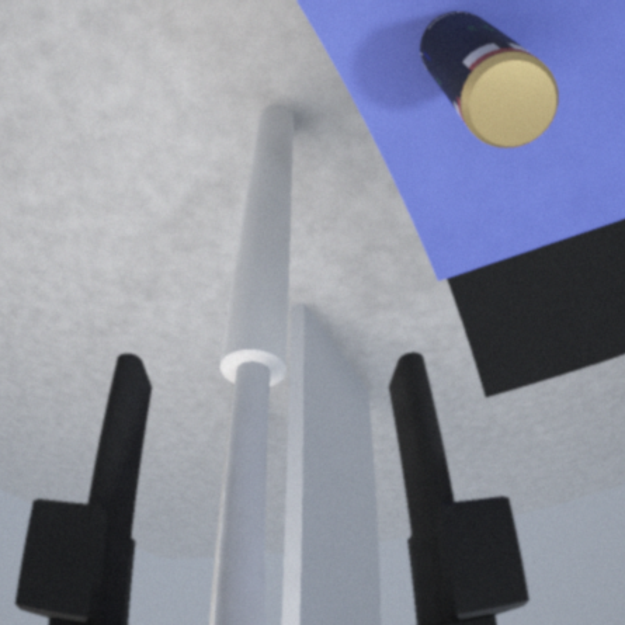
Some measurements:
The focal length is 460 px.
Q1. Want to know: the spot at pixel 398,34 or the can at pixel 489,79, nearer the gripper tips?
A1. the can at pixel 489,79

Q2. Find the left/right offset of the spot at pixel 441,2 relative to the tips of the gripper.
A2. right 131 millimetres

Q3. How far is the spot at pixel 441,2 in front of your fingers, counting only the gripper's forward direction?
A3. approx. 293 millimetres

